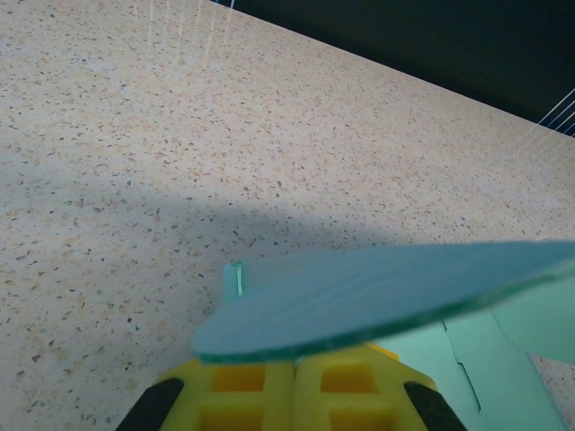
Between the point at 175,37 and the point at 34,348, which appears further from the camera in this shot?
the point at 175,37

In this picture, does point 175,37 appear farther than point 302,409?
Yes

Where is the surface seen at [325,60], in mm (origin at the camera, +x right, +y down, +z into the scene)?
(45, -180, 407)

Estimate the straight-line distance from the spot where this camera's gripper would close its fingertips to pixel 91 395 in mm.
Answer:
100

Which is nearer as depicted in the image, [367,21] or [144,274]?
[144,274]

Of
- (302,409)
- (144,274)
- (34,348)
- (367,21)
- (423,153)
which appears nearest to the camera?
(302,409)

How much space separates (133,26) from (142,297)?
0.863 ft

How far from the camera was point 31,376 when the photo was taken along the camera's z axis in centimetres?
13.7

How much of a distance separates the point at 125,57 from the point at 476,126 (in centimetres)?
40.6

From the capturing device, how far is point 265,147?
27.1 cm

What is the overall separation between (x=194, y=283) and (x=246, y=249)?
38 millimetres

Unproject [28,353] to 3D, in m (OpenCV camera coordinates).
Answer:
(-0.106, 0.056, 0.141)

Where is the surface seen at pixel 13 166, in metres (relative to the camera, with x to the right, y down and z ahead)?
(-0.150, -0.026, 0.189)

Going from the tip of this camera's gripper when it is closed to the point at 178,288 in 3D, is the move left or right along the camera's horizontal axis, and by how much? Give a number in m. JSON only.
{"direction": "left", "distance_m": 0.057}

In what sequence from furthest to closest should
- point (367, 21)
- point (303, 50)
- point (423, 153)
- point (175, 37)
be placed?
1. point (367, 21)
2. point (303, 50)
3. point (423, 153)
4. point (175, 37)

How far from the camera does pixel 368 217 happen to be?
0.263m

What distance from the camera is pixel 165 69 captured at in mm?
290

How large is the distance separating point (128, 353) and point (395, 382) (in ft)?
0.433

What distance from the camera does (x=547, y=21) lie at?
0.442 metres

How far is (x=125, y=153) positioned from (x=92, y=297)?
0.320ft

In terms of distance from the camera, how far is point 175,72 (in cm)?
29.2

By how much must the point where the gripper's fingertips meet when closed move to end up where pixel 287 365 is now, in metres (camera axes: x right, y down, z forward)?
(-0.001, -0.005, -0.026)

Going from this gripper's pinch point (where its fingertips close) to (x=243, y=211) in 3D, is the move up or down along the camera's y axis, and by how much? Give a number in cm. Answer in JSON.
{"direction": "up", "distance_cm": 3.7}

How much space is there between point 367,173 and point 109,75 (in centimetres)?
21.7

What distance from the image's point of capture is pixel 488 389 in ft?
0.617

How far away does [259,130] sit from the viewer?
0.282 meters

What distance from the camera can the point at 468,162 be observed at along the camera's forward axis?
0.375m
